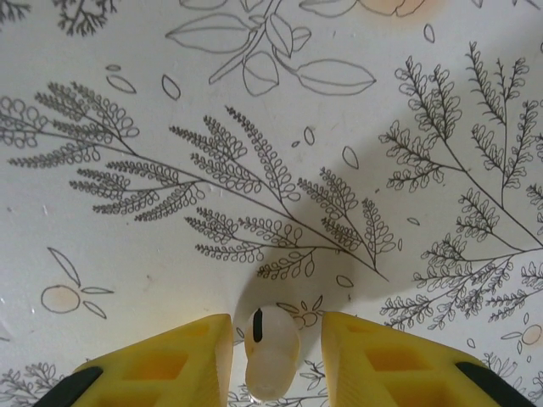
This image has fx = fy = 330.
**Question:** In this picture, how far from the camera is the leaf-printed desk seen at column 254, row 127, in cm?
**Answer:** 8.0 cm, roughly.

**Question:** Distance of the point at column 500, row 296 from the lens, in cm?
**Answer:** Depth: 11.6 cm.

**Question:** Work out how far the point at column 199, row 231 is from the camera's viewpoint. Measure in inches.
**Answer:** Estimated at 3.3 in.

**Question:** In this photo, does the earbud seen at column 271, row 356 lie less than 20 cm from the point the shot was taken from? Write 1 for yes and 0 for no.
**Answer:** 1

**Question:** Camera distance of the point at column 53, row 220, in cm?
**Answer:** I'd say 7.6 cm.

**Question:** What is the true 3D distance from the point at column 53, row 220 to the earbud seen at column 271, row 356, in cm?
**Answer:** That's roughly 6.3 cm.

